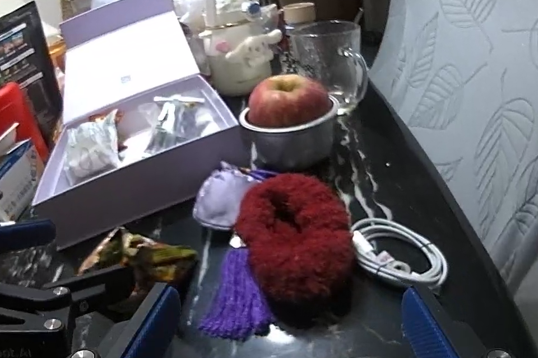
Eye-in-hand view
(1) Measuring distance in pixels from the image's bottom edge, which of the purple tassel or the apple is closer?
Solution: the purple tassel
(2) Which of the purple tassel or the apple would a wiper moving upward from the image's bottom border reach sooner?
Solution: the purple tassel
